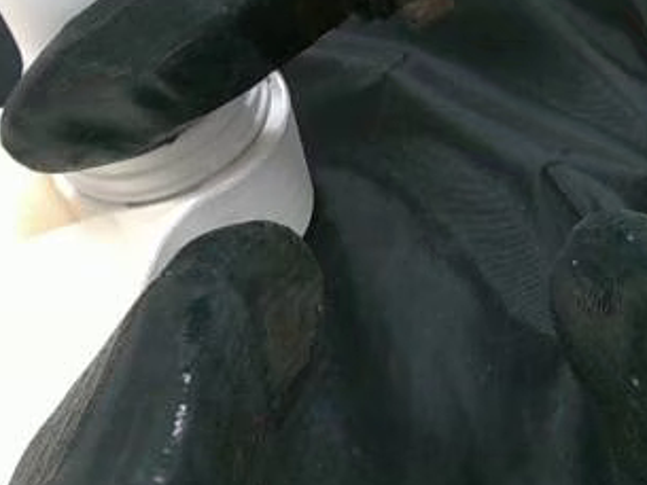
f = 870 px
Question: What distance is there between the point at (232,168) and the point at (39,3)?
A. 48 millimeters
B. 89 millimeters
Answer: A

Question: Please give distance of the point at (58,447) from the point at (461,437).
A. 117 millimeters
B. 78 millimeters
Answer: A

Question: At what distance from the camera does the point at (153,375) appear?
A. 14 millimeters
B. 39 millimeters
C. 65 millimeters
D. 24 millimeters
Answer: C

